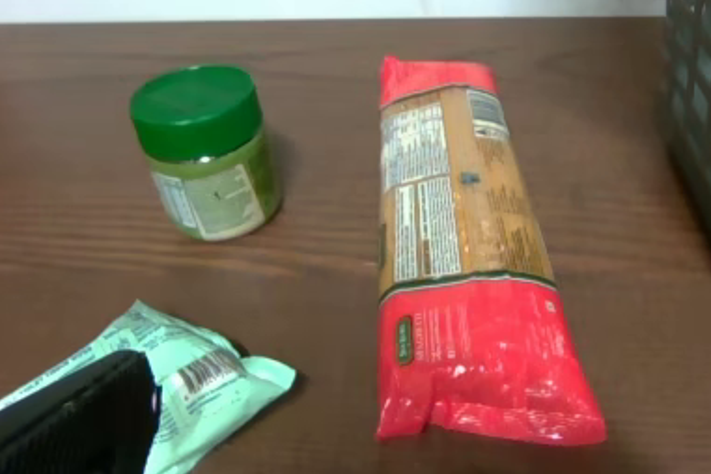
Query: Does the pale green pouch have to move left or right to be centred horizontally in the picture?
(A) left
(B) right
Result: B
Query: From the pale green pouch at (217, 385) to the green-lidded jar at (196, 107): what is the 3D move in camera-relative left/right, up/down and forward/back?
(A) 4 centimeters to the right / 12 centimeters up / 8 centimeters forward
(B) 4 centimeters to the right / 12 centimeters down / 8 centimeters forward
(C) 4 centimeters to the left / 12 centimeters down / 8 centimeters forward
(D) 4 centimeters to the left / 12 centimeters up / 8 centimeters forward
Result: D
